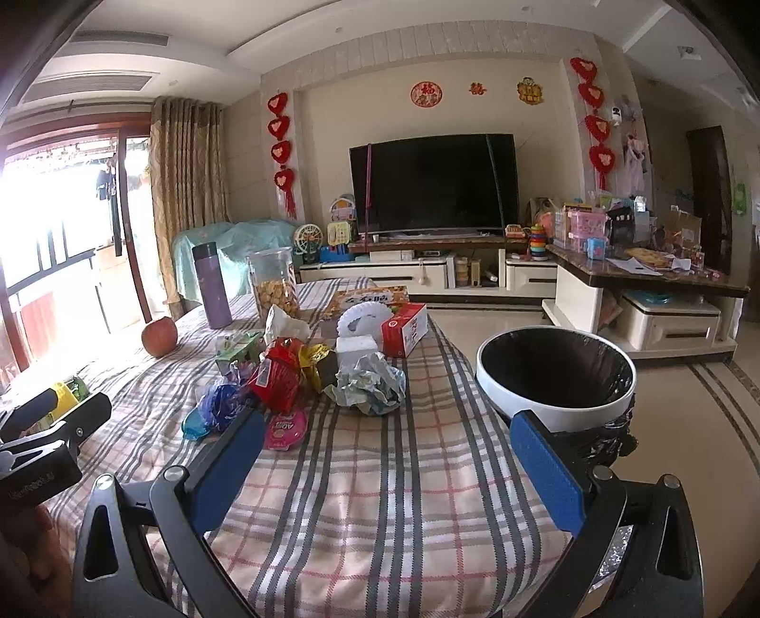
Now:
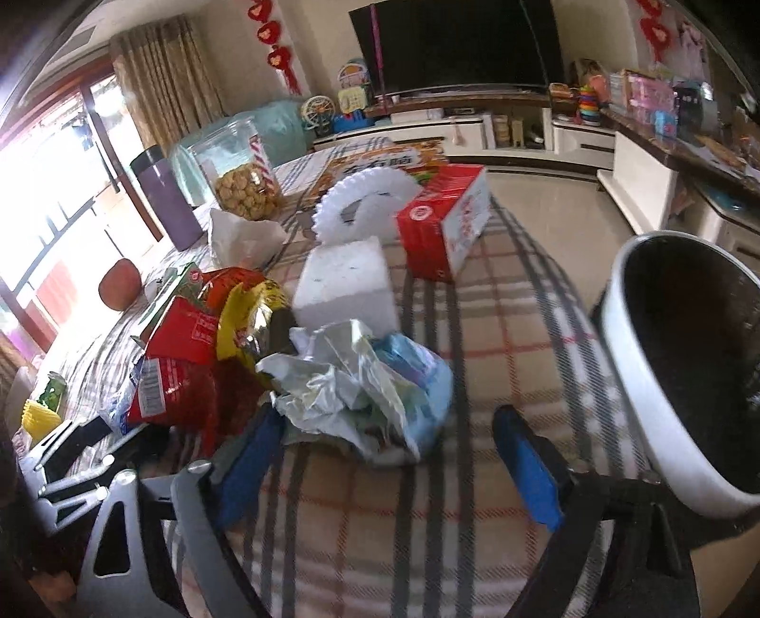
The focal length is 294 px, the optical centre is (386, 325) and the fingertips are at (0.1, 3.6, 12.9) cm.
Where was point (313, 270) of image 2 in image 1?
[342, 342]
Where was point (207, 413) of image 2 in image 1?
[288, 395]
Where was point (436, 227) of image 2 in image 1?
[399, 330]
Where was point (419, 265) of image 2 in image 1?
[389, 350]
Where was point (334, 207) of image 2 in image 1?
[346, 321]
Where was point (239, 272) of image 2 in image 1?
[300, 340]
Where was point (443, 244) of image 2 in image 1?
[402, 338]
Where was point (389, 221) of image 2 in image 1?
[376, 329]
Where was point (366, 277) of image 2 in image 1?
[369, 347]
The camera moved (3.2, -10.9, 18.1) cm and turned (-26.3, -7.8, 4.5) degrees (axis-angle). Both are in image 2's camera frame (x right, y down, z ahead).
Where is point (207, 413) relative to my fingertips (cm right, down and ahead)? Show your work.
Match in image 1: (288, 395)
Lens distortion: large, but it has little effect on this depth
Corrected for the turn = (288, 395) rotated by (26.3, 7.8, -4.5) degrees = (332, 263)
Shift in y = 263 - 413 = -150 px
Pixels from centre = 263 - 325 = -62 px
Depth = (focal length · move down - pixels from centre · move ahead) / shift = (294 · (-10.9) - (-62) · 18.1) / (-150) = (-3204.6 - (-1122.2)) / (-150) = -2082.4 / (-150) = 13.9 cm
Right of the camera ≈ -10.2 cm
Down from the camera ≈ 5.0 cm
Offset = (right, down, depth) - fingertips = (-10.2, 5.0, 13.9) - (0.1, 3.6, 12.9) = (-10.3, 1.4, 1.0) cm
Between the fingers? no
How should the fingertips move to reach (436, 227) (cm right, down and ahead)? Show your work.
Match in image 1: (399, 330)
Lens distortion: too large to triangulate
Depth ≈ 14.8 cm
Right of the camera ≈ 2.7 cm
Down from the camera ≈ -5.2 cm
Offset = (right, down, depth) - fingertips = (2.7, -5.2, 14.8) - (0.1, 3.6, 12.9) = (2.6, -8.8, 1.9) cm
Between the fingers? no
